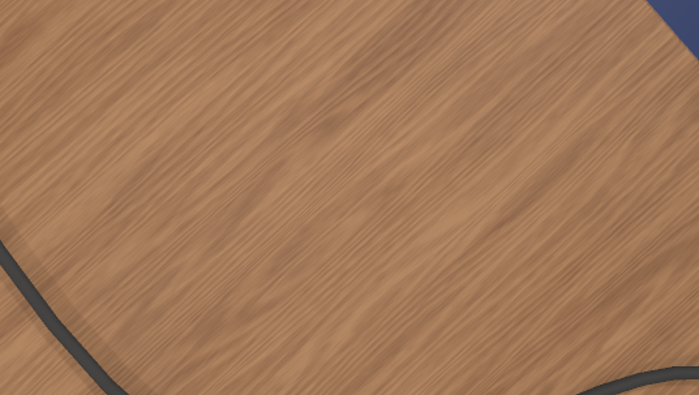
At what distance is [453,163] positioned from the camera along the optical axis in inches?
12.44

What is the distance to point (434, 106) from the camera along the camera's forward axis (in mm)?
314

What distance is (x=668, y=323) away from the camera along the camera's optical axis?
1.082ft

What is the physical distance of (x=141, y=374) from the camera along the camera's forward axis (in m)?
0.309

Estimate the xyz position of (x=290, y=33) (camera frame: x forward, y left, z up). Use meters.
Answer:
(0.306, 0.027, 0.074)

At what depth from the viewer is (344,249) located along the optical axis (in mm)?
314

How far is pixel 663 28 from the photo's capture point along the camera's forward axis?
1.055ft

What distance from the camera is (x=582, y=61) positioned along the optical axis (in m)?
0.319

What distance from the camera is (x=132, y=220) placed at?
30.4 cm

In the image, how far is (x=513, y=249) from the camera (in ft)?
1.053

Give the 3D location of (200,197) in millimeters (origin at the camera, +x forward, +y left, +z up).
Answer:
(306, 67, 0)
